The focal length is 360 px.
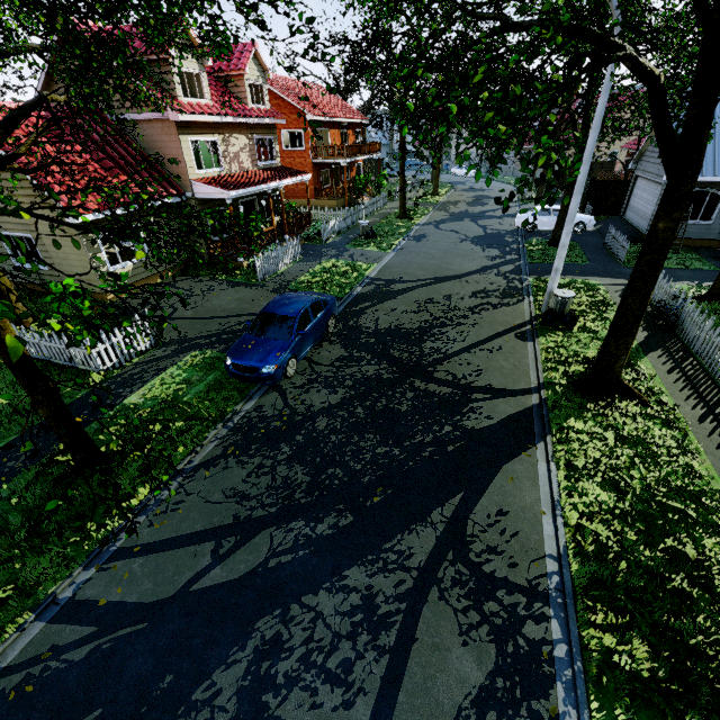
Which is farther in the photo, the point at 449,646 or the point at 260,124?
the point at 260,124

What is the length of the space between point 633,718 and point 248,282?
16.3 m

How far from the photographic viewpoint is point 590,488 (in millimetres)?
6648

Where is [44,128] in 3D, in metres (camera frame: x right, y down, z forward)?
(-4.19, -3.07, 4.79)

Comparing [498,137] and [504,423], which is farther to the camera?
[504,423]

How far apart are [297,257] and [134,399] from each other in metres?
12.0

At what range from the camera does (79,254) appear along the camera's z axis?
13.5 m

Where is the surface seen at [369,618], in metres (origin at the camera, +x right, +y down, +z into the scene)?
(0.13, 3.55, 4.95)

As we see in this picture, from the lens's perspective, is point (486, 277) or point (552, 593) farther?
point (486, 277)

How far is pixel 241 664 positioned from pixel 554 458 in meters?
6.33

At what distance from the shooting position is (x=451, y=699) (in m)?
4.23

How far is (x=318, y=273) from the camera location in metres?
17.1

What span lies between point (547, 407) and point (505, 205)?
5.58 meters

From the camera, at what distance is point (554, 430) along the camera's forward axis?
7902mm

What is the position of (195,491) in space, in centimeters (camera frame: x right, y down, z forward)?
(-313, 249, 683)

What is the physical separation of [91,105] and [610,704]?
11161 millimetres

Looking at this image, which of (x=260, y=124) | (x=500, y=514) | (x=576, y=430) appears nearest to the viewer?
(x=500, y=514)

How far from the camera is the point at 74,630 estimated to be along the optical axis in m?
4.92

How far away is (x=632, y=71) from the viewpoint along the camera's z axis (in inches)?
262

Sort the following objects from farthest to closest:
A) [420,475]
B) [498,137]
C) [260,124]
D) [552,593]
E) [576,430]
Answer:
[260,124] > [576,430] > [420,475] > [552,593] > [498,137]

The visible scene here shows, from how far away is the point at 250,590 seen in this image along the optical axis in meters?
5.30

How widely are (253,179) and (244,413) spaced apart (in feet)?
46.7

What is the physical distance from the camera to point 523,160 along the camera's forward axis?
4.45 m
